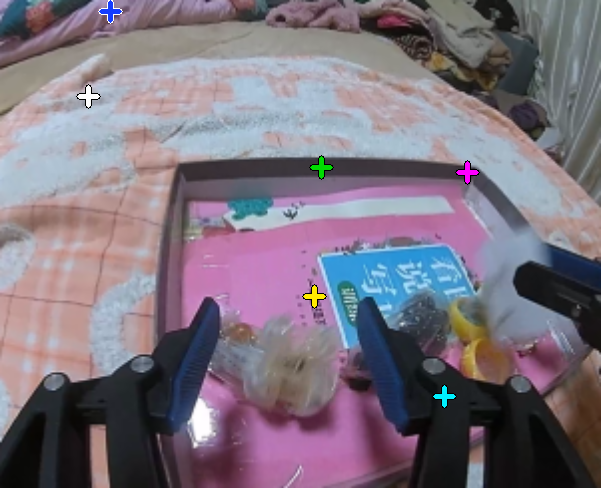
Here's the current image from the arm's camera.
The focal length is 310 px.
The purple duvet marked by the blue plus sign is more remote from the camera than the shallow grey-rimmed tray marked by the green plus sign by 54.2 cm.
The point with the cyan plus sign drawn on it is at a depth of 6.5 cm.
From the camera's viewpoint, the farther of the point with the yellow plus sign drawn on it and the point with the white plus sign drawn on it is the point with the white plus sign drawn on it.
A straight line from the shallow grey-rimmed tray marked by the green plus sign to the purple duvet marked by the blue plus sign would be 127.8 cm long.
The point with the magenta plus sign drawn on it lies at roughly 29.6 cm from the camera.
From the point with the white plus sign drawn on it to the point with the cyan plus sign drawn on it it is 55.2 cm.
